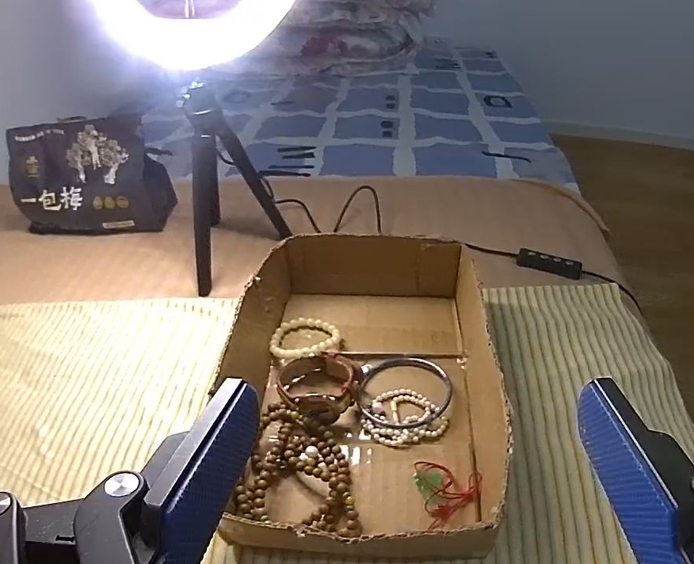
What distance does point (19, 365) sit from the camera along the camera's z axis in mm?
392

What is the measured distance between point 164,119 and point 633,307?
3.002 feet

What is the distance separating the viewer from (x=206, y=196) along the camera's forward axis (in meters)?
0.455

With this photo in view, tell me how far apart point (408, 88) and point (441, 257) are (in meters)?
0.740

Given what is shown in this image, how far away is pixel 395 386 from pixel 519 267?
0.676 ft

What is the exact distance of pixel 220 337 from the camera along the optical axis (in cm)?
41.6

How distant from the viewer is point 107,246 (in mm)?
547

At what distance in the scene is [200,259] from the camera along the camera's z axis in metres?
0.471

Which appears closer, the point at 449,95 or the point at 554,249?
the point at 554,249

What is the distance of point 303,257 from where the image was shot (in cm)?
43.2

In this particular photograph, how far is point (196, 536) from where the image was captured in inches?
3.11

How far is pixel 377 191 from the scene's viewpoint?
609 mm

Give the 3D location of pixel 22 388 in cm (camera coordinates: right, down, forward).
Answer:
(-30.4, 10.1, 37.2)

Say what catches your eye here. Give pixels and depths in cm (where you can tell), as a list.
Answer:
- silver bangle (406, 381)
- black tripod (204, 209): 45.7 cm
- cream bead bracelet (306, 338)
- pearl strand (406, 419)
- shallow cardboard box (485, 312)
- brown watch (313, 383)

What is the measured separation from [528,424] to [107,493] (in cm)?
30.8

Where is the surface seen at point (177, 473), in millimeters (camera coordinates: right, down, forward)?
(-33, 36, 84)

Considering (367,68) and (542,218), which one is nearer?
(542,218)

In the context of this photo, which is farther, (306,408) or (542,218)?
(542,218)
